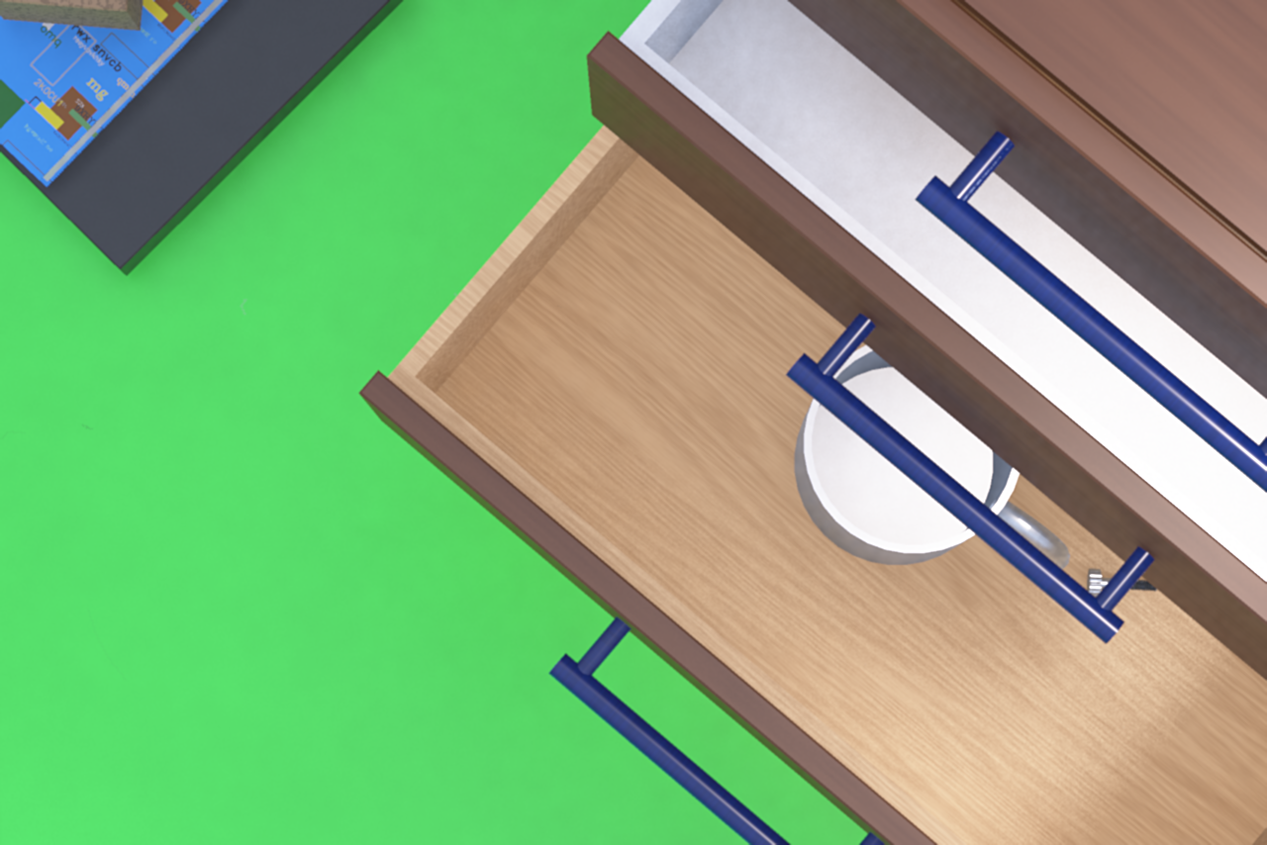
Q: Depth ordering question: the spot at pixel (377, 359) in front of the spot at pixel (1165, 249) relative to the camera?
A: No
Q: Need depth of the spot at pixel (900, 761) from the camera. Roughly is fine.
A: 1.6 m
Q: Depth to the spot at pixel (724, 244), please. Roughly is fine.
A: 1.6 m
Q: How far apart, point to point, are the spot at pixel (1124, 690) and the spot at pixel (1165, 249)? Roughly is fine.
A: 0.4 m
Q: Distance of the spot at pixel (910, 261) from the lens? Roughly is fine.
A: 1.4 m
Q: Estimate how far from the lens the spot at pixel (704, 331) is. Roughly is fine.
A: 1.6 m
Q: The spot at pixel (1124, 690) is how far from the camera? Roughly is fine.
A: 1.6 m
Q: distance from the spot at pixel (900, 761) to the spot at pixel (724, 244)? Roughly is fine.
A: 0.2 m
